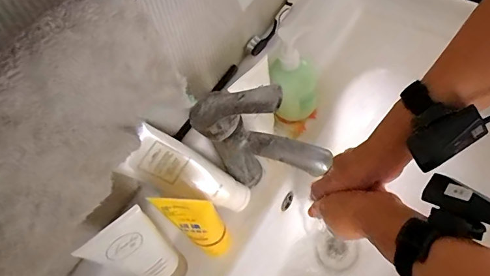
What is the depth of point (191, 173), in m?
0.421
